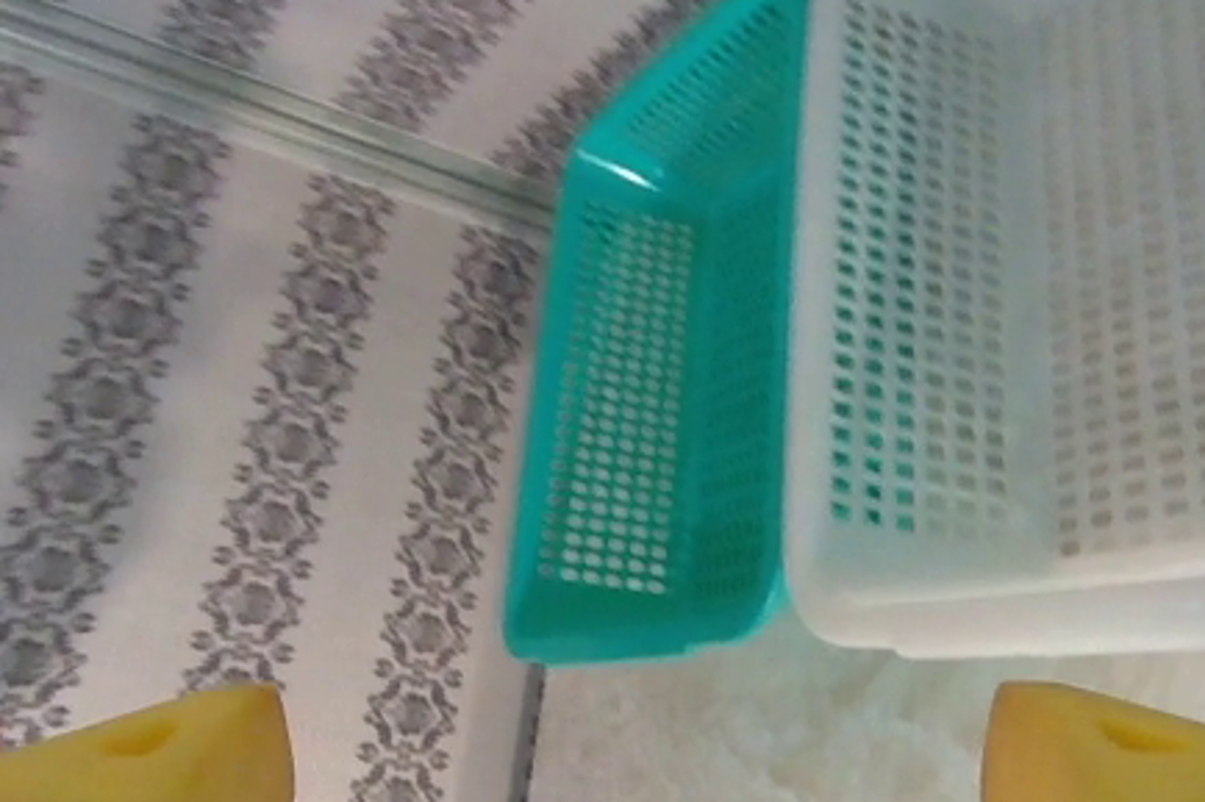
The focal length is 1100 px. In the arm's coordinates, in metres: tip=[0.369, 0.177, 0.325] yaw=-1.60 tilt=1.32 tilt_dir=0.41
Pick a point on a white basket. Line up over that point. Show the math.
White basket: pixel (1186, 203)
Where the gripper would land: right of the picture
Gap right in the picture ≈ -0.079 m
Gap up in the picture ≈ 0.258 m
Picture right, in the arm's axes = (cos(yaw), sin(yaw)) = (cos(-1.60), sin(-1.60)) = (-0.029, -1.000)
Picture up, in the arm's axes = (-sin(yaw), cos(yaw)) = (1.000, -0.029)
Move = gap right · picture right + gap up · picture up = -0.079 · (-0.029, -1.000) + 0.258 · (1.000, -0.029) = (0.260, 0.072) m
Target = tip + move = (0.369, 0.177) + (0.260, 0.072) = (0.629, 0.249) m
Length of the move = √(0.260² + 0.072²) = 0.270 m
Lined up already (within 0.02 m)? 0.270 ≥ 0.02, so no
